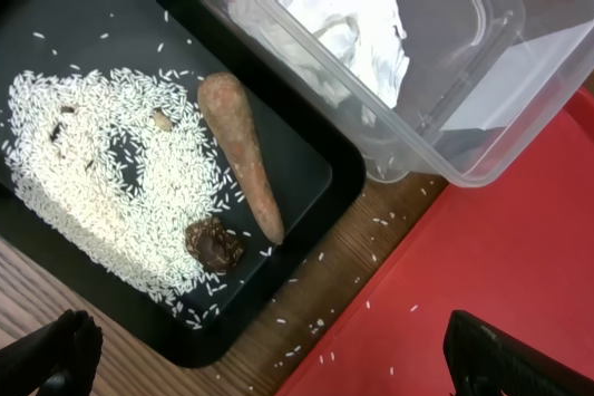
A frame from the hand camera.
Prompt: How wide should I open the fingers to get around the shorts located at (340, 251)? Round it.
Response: Can't see any shorts

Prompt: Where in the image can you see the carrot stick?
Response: (244, 151)

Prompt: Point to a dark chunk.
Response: (213, 242)

